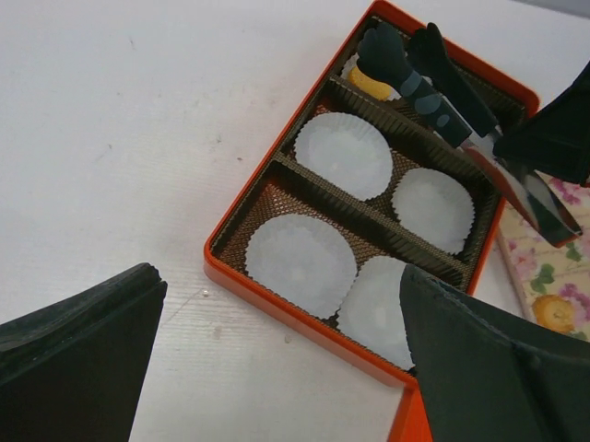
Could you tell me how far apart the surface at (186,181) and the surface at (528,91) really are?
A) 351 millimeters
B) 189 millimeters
A)
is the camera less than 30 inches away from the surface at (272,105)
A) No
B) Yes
B)
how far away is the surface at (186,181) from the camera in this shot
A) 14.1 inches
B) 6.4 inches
A)
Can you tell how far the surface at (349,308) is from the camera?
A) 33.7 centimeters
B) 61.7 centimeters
A)
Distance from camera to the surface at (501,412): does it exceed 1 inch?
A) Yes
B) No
A)
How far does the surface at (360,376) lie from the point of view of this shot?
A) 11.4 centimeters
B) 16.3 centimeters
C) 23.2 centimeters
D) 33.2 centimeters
D)
